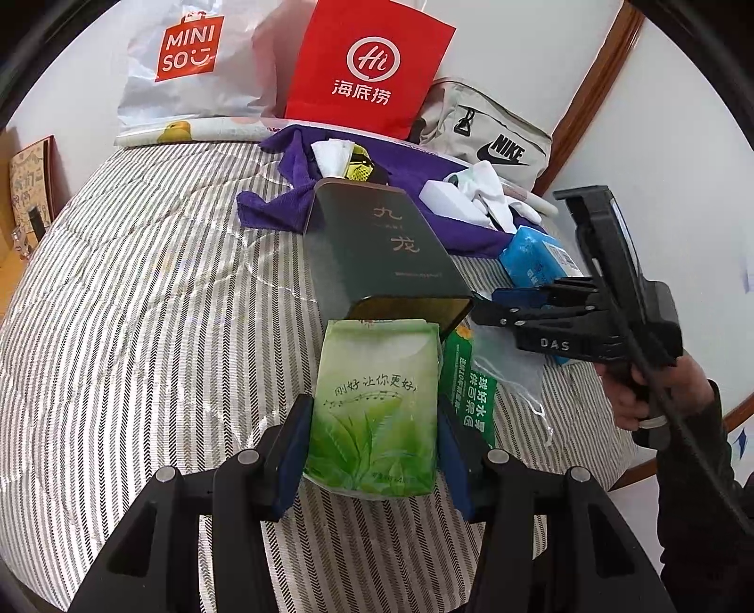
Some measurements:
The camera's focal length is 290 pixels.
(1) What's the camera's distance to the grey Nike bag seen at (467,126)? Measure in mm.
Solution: ~427 mm
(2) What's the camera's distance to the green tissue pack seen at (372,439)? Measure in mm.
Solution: ~99 mm
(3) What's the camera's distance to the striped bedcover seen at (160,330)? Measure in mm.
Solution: ~147 mm
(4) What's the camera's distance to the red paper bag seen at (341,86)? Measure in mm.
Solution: ~337 mm
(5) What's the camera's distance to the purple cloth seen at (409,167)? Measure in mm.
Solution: ~390 mm
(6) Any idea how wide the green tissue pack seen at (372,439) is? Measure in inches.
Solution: ~1.8 in
